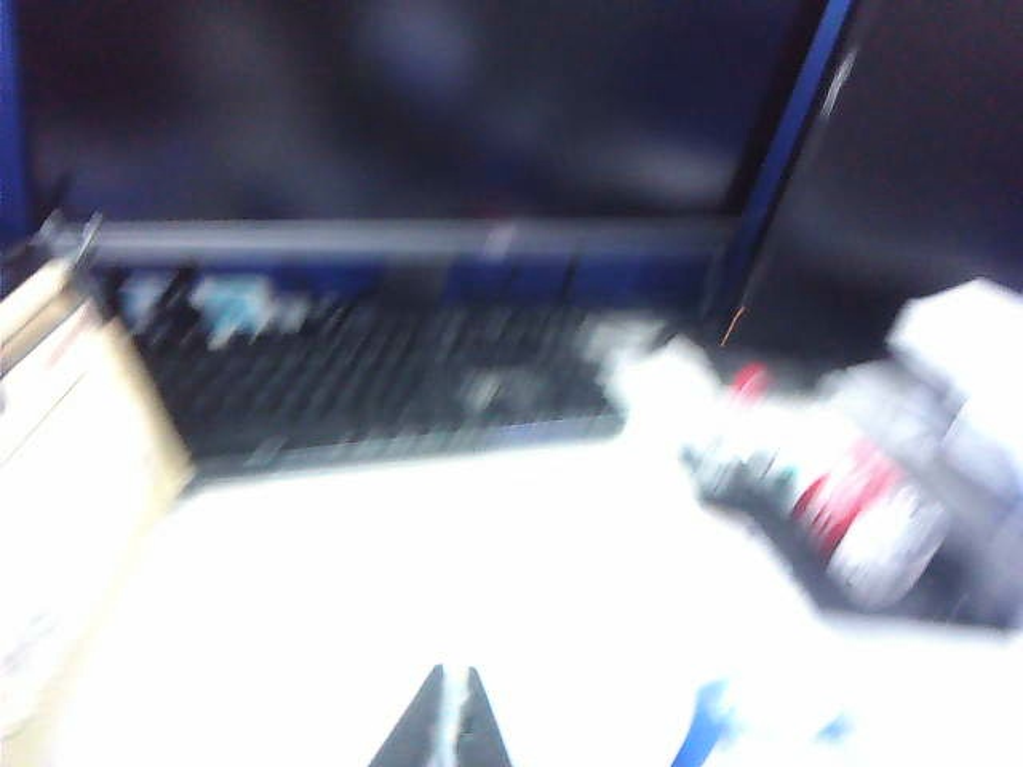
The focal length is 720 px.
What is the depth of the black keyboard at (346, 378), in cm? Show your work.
True size ≈ 33.5 cm
Endpoints: (163, 397), (581, 355)
Size in the image = √((581 − 163)² + (397 − 355)²) = 420 px
Distance from the camera = focal length × true size ÷ size in the image = 720 × 33.5 ÷ 420 = 57.4 cm
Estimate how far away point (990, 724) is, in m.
0.483
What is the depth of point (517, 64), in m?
0.512
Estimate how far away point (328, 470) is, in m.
0.514
